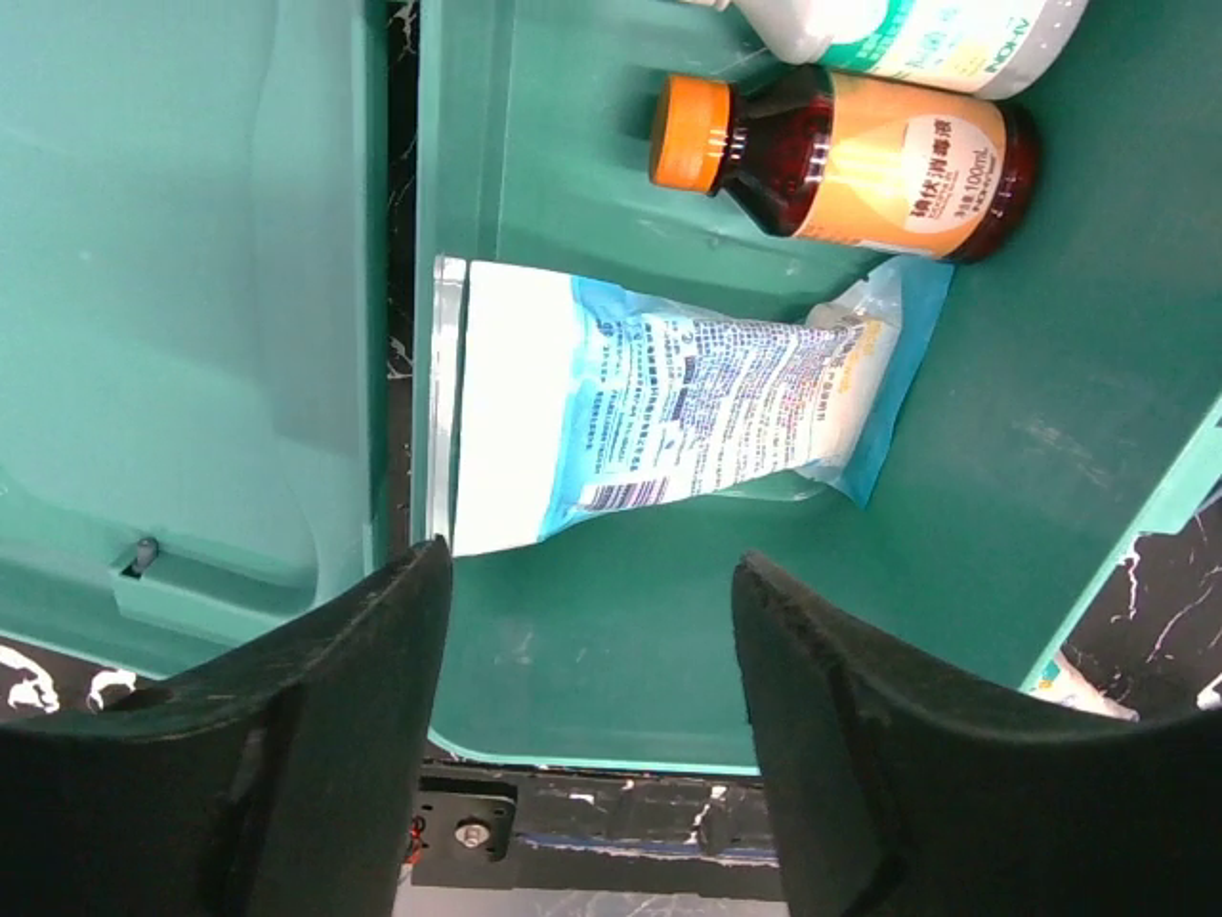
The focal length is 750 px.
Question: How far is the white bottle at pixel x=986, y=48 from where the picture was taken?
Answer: It's 17.7cm away.

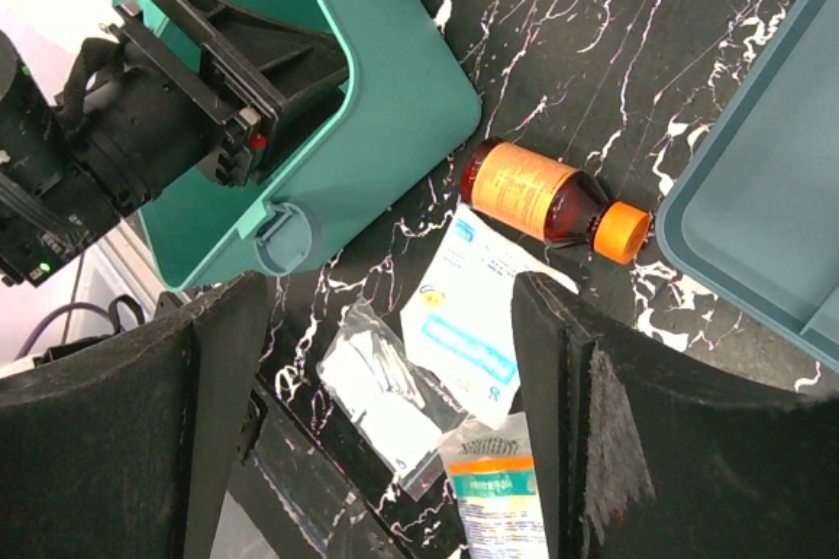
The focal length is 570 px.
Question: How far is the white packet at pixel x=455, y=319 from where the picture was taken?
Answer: It's 35.9cm away.

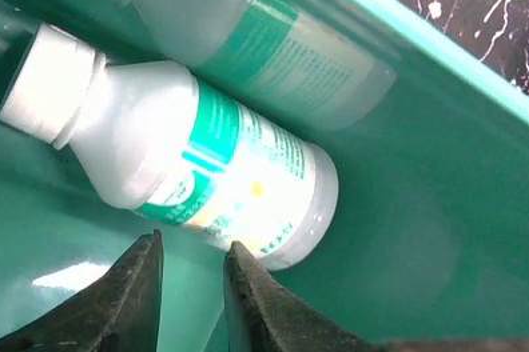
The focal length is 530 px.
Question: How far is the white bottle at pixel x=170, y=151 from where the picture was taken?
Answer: It's 13.7cm away.

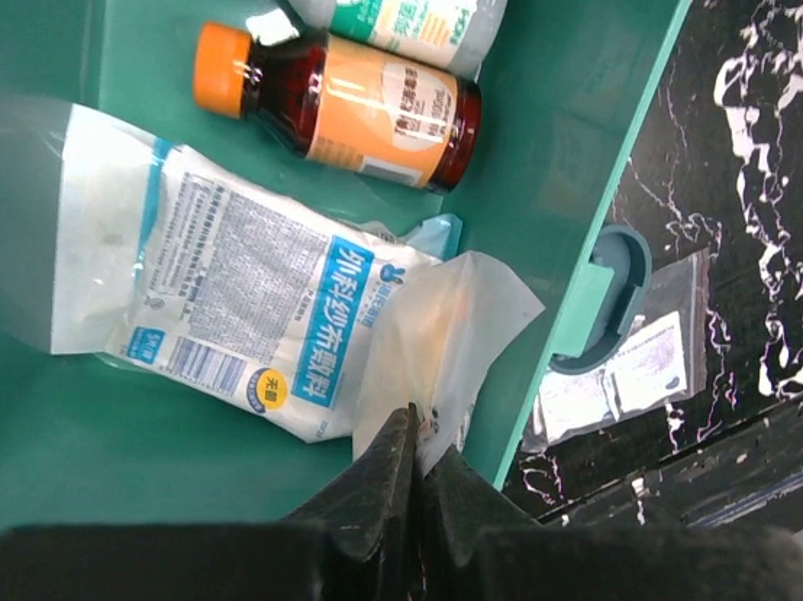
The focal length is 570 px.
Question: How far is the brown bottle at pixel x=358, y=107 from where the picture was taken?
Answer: It's 19.4cm away.

